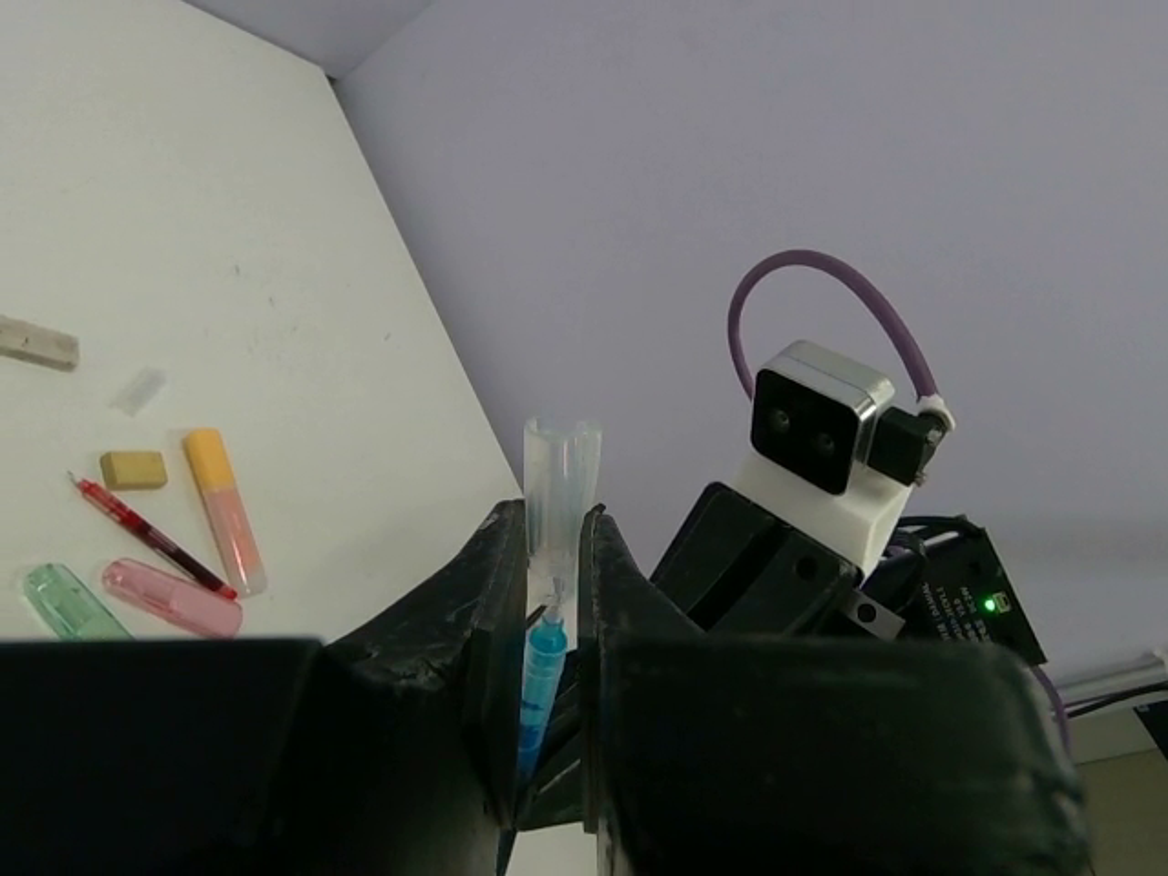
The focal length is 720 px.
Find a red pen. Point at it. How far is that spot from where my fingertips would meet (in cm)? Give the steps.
Where the fingertips would meet: pixel (554, 525), depth ~ 14.9 cm
Red pen: pixel (119, 511), depth ~ 41.9 cm
Ahead = object depth - fingertip depth = 41.9 - 14.9 = 27.0 cm
Right of the fingertips ~ -26.8 cm
Down from the fingertips ~ 2.3 cm
Straight-line distance = sqrt(ahead**2 + right**2 + down**2) = sqrt(27.0**2 + (-26.8)**2 + 2.3**2) = 38.1 cm
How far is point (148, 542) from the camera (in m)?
0.430
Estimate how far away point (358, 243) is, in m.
0.772
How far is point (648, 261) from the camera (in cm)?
80.8
